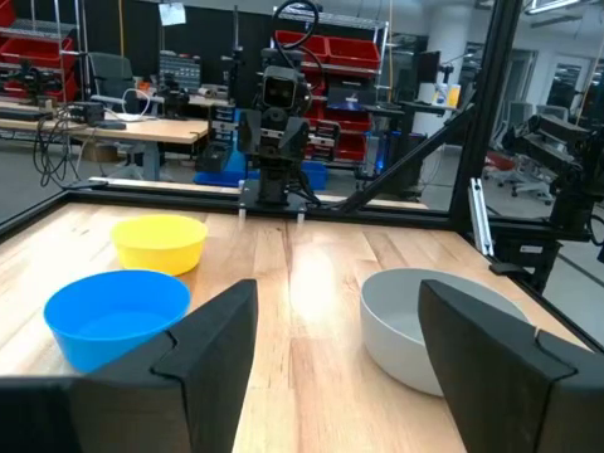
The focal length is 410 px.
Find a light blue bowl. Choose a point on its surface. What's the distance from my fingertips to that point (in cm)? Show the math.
Where the fingertips would meet: pixel (341, 301), depth ≈ 11.0 cm
Light blue bowl: pixel (115, 316), depth ≈ 40.4 cm
Forward = object depth − fingertip depth = 40.4 − 11.0 = 29.4 cm
Right of the fingertips ≈ -19.9 cm
Down from the fingertips ≈ 6.7 cm
Distance = √(forward² + right² + down²) = √(29.4² + (-19.9)² + 6.7²) = 36.1 cm
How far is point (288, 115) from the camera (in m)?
0.58
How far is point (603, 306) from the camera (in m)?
2.53
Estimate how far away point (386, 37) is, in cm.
432.7
